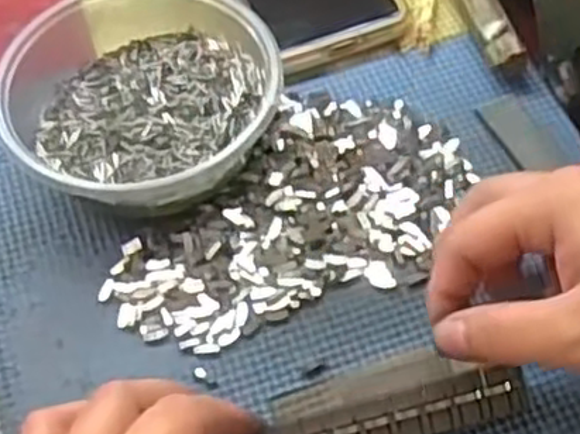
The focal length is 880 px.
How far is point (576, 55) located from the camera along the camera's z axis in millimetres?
383

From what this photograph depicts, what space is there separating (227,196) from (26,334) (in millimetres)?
99

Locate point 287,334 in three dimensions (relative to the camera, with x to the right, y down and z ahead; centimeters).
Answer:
(-0.1, 4.7, 34.8)

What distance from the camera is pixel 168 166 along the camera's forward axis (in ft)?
1.211

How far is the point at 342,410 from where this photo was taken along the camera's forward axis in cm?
31.4

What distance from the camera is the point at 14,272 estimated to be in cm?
37.3

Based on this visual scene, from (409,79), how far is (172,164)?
0.410 ft

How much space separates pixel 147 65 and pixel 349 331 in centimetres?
15.2

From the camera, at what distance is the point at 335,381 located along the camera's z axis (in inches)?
13.23

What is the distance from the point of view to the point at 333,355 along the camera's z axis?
13.49 inches

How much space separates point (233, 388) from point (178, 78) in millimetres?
141

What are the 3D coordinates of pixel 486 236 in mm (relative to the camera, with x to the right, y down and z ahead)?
(65, 7, 291)

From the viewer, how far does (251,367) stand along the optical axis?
340 mm

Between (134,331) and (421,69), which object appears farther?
(421,69)

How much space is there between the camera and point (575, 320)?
257 millimetres

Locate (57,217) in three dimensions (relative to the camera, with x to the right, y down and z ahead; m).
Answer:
(-0.100, 0.001, 0.386)

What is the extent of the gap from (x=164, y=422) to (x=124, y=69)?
0.187 m

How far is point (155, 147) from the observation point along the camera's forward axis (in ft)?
1.223

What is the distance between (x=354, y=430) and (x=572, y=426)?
8.2cm
